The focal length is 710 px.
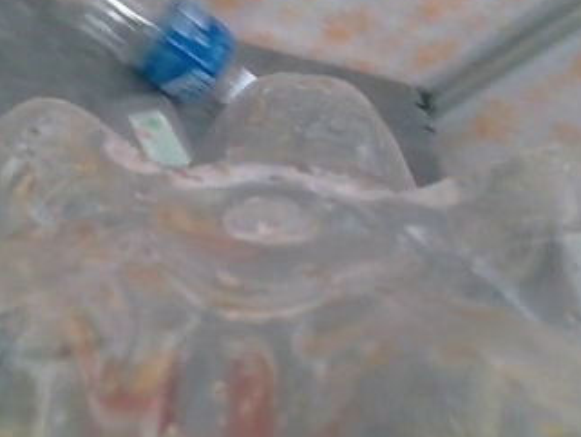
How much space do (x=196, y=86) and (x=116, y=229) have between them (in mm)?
324

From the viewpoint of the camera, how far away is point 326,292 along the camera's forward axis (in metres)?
0.190

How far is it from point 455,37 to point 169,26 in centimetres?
38.7

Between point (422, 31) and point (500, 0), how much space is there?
7.8 centimetres

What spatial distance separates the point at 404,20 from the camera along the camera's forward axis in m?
0.704

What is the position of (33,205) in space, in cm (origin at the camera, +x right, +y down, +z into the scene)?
(-6.7, -0.3, 17.9)

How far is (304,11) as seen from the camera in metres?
0.639

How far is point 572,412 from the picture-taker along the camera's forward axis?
144mm

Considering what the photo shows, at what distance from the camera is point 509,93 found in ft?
2.645

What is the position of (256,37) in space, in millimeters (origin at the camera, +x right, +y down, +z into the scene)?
(-32, -163, 641)

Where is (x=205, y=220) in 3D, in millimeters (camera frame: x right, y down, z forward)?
(-23, 0, 187)

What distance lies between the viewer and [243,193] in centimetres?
18.5

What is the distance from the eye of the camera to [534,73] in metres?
0.787

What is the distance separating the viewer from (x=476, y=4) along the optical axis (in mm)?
717

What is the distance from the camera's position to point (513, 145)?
2.644 feet
